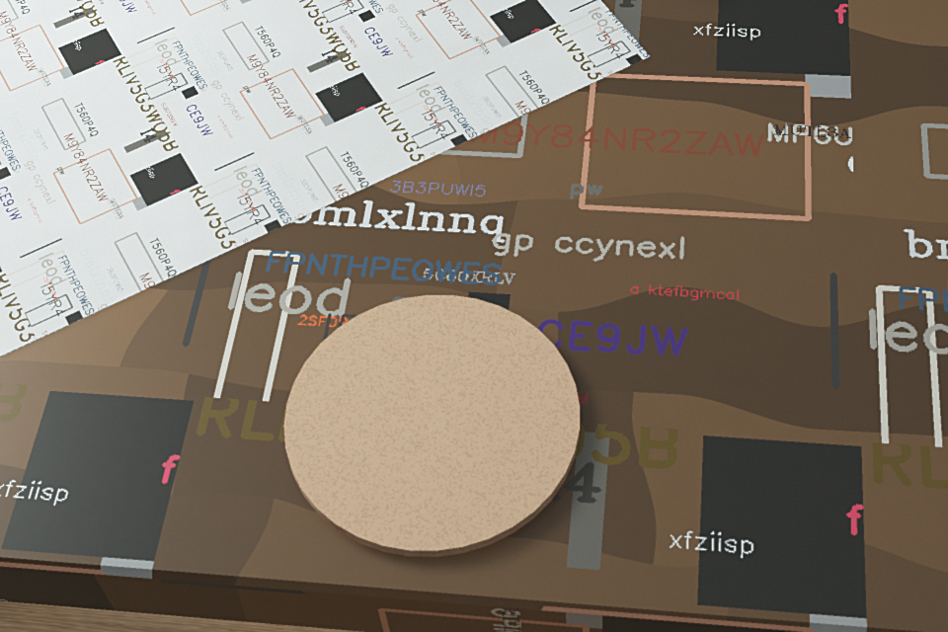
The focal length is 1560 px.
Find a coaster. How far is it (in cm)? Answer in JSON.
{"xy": [433, 426], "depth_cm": 46.3}
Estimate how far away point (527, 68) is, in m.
0.547
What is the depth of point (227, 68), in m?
0.556
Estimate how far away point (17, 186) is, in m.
0.530
